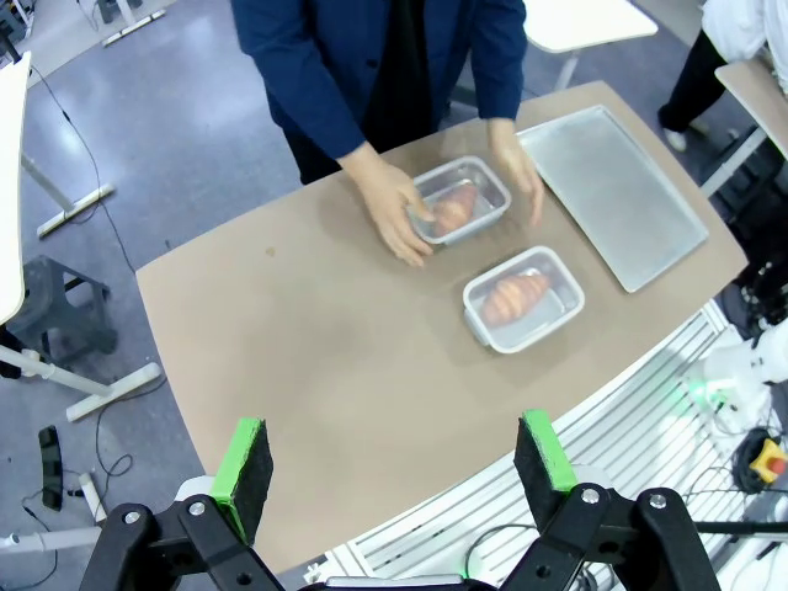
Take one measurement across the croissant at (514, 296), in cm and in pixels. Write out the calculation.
Actual size ≈ 6.8 cm
Opposite edges: (505, 278), (523, 314)
Size in pixels = √((523 − 505)² + (314 − 278)²) = 40 px
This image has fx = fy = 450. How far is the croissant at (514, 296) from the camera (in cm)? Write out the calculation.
Distance = focal length × actual size ÷ size in pixels = 450 × 6.8 ÷ 40 = 76.5 cm
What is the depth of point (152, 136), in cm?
196.7
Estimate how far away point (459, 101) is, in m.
1.618
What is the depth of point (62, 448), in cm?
144.3
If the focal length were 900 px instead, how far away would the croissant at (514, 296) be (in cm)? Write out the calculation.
Distance = focal length × actual size ÷ size in pixels = 900 × 6.8 ÷ 40 = 153.0 cm
